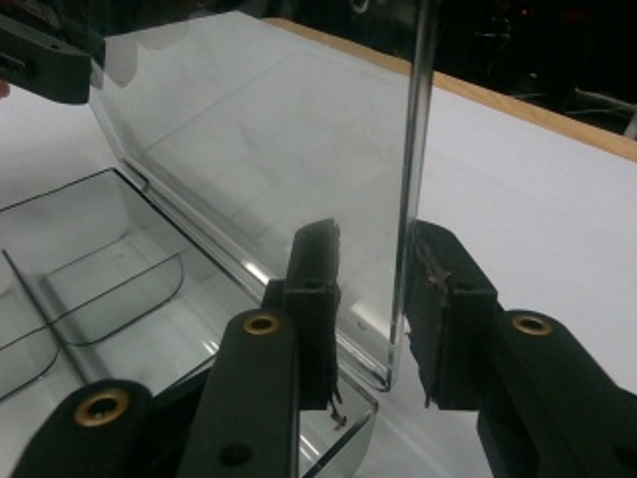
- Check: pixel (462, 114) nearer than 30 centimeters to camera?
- no
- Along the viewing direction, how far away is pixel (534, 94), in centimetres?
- 179.5 centimeters from the camera.
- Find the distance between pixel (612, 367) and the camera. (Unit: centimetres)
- Pixel (612, 367) sits about 19.2 centimeters away.
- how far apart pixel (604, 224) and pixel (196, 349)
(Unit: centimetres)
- The distance is about 25.4 centimeters.
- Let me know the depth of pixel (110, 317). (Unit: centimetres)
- About 19.6 centimeters from the camera.
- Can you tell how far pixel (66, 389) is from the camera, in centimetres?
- Pixel (66, 389) sits about 18.0 centimeters away.
